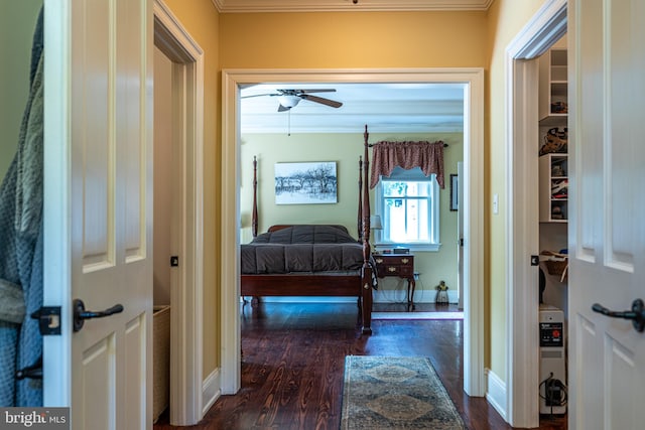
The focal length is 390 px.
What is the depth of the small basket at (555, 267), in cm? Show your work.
Opposite edges: (543, 264), (567, 264)
Real size ~ 14.6 cm
Size in pixels = 567 - 543 = 24 px
Distance = focal length * real size / size in pixels = 390 * 14.6 / 24 = 237.2 cm
